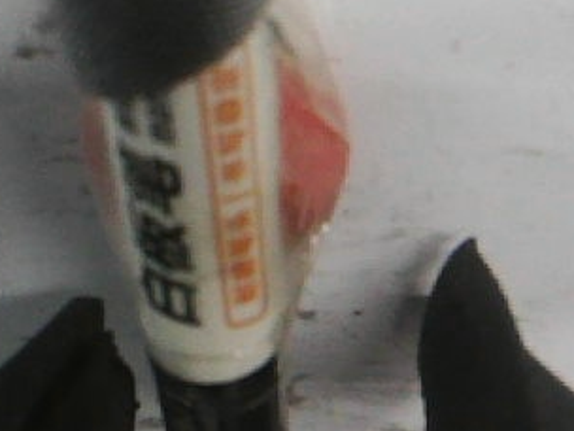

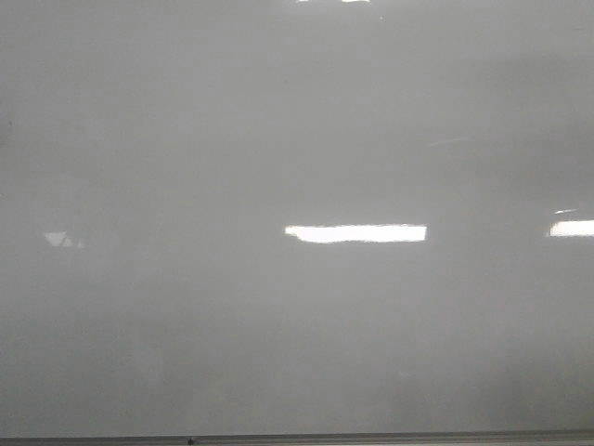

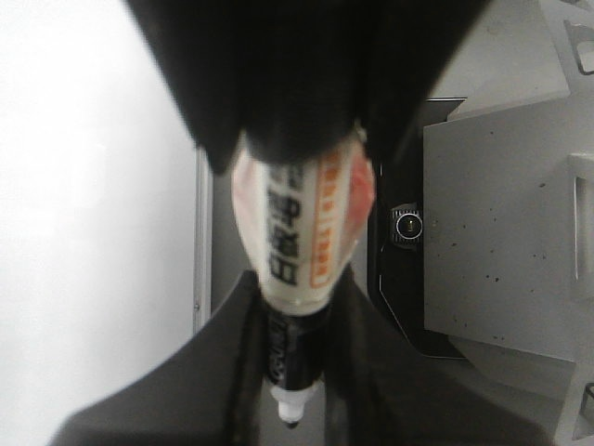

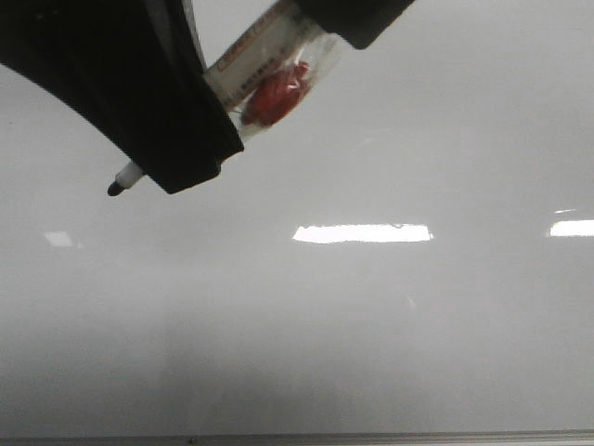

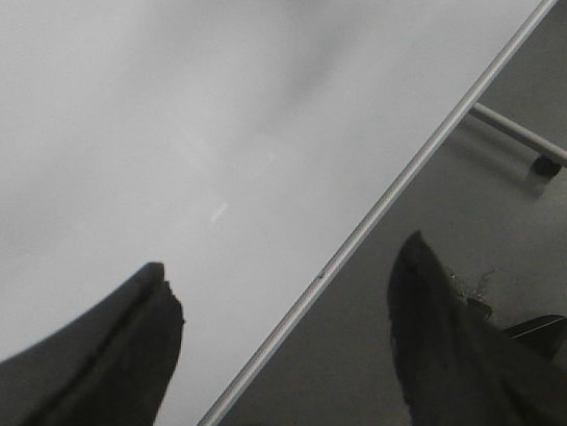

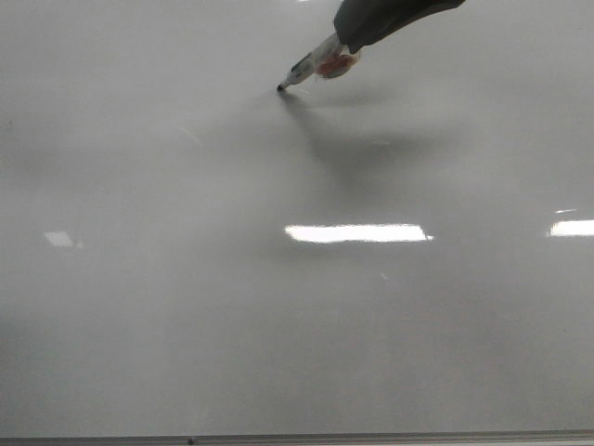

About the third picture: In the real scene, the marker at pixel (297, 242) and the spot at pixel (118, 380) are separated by 300 mm, point to point.
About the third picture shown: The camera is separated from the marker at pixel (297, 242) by 87 mm.
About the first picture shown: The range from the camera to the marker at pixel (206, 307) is 92 mm.
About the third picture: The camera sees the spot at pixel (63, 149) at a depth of 304 mm.
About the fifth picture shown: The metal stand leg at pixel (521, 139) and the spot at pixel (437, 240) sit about 309 mm from each other.
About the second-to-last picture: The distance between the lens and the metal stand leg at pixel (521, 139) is 1197 mm.
